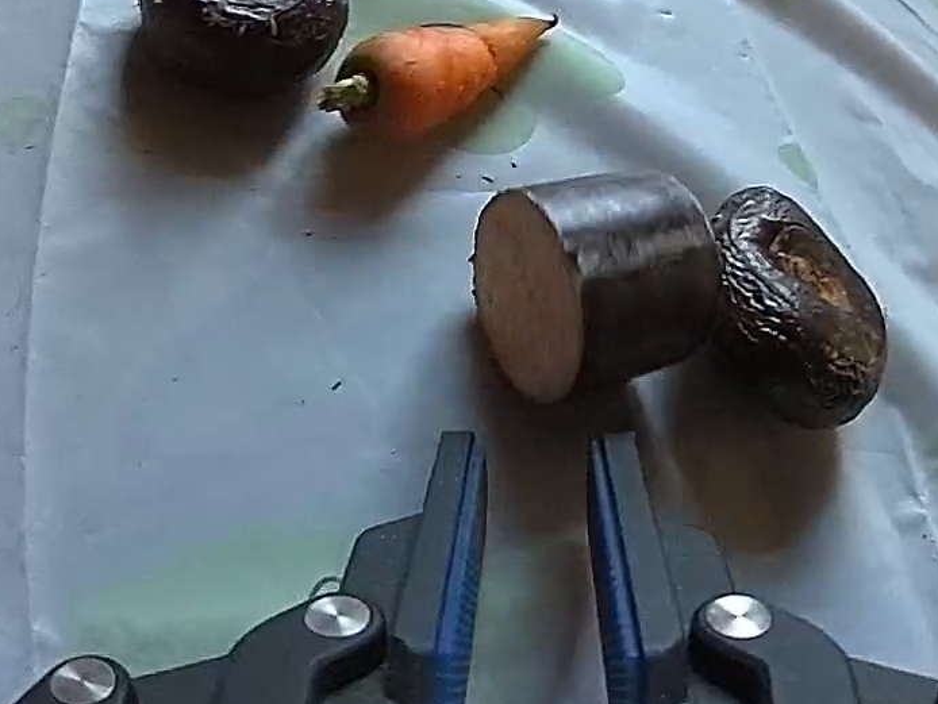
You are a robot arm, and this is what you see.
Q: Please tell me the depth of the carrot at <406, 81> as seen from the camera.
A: About 14.6 cm.
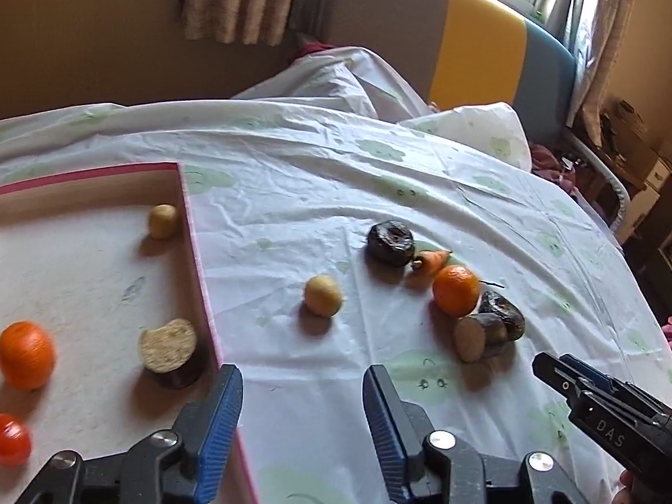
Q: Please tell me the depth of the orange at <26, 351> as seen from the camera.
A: About 13.8 cm.
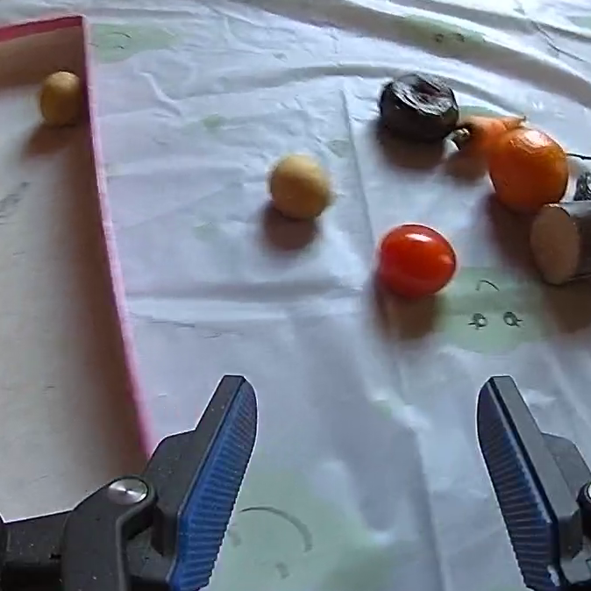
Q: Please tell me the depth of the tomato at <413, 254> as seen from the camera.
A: About 20.4 cm.
